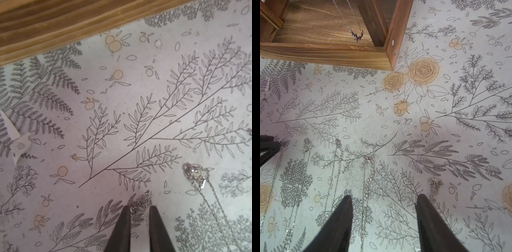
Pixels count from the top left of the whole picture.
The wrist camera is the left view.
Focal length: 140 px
(1) camera to the table @ (98, 98) distance pls
(Unit: cm)
Solution: 12.1 cm
(2) Which is farther from the spot the photo was taken from, the point at (10, 189) or the point at (186, 72)?
Solution: the point at (10, 189)
(3) How far does the point at (29, 46) lie from the point of view of this shot? (Unit: cm)
Solution: 13.1 cm
(4) Range to the point at (153, 40)? (Unit: cm)
Solution: 11.6 cm
